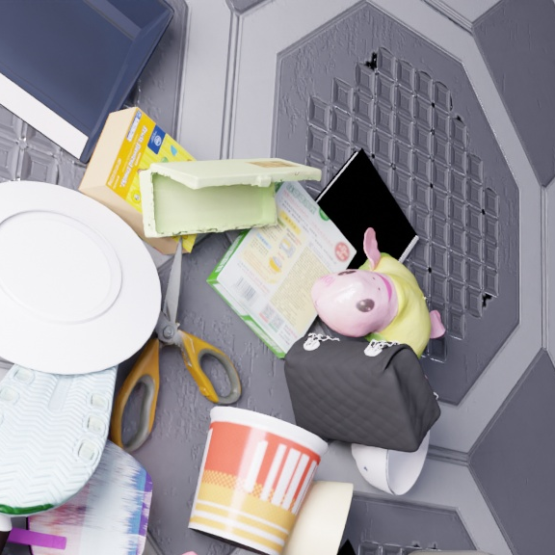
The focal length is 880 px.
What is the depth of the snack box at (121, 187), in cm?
88.7
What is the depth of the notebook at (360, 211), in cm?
111.3
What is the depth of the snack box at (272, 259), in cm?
100.8
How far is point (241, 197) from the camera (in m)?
0.851
